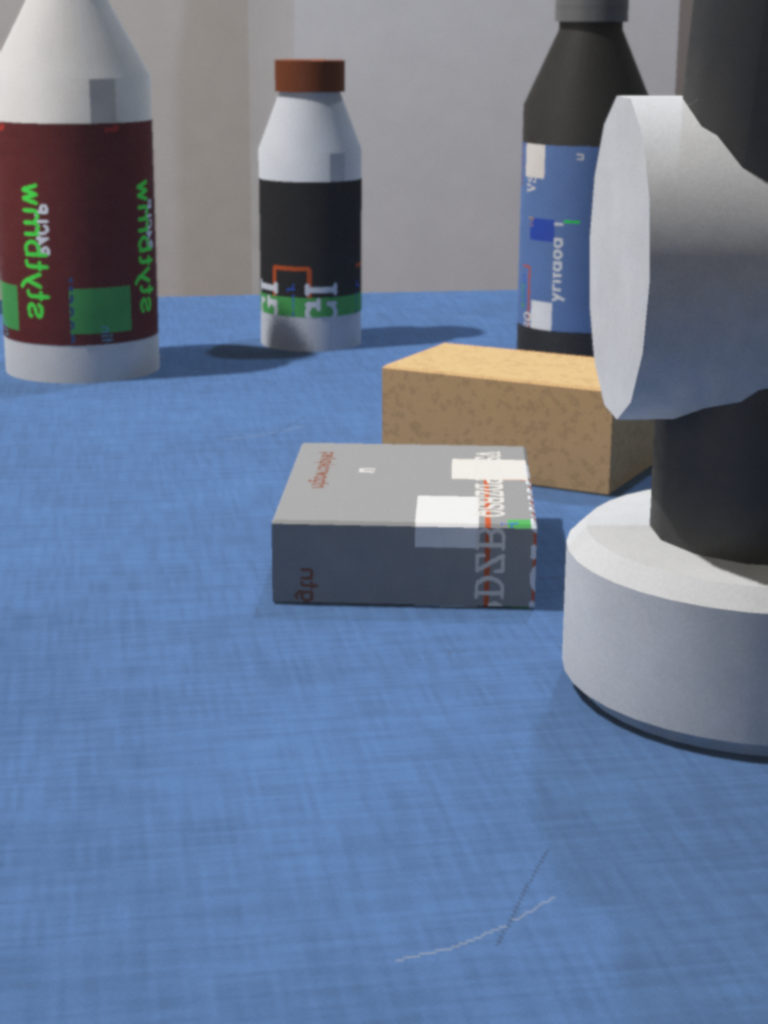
<question>How far from the camera would you say the bottle at pixel <310, 212> is? Reply in plain English.</question>
<answer>The camera is separated from the bottle at pixel <310, 212> by 726 millimetres.</answer>
<question>Find which of point <390, 30> and point <111, 129> lies farther from the camera. Reply in plain English.</question>
<answer>Of the pair point <390, 30> and point <111, 129>, the one farther out is point <390, 30>.</answer>
<question>please estimate depth for the box at pixel <406, 527>
Reply in plain English.</question>
<answer>The depth of the box at pixel <406, 527> is 416 millimetres.</answer>
